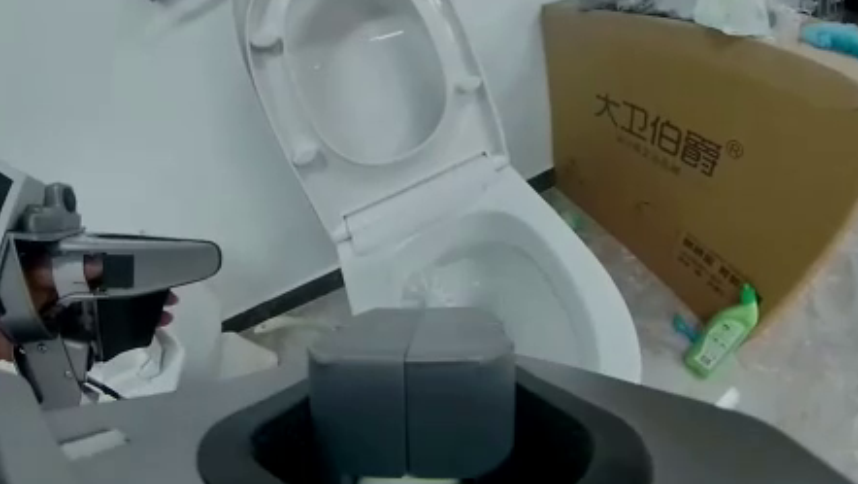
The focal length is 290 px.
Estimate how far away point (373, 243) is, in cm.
51.9
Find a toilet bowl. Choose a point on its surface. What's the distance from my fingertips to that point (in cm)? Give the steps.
Where the fingertips would meet: at (407, 341), depth ≈ 10.7 cm
Toilet bowl: at (367, 74), depth ≈ 49.7 cm
Ahead = object depth - fingertip depth = 49.7 - 10.7 = 39.0 cm
Right of the fingertips ≈ -9.6 cm
Down from the fingertips ≈ -28.3 cm
Straight-line distance = √(ahead² + right² + down²) = √(39.0² + (-9.6)² + (-28.3)²) = 49.1 cm
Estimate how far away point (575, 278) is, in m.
0.360
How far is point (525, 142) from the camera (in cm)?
95.5
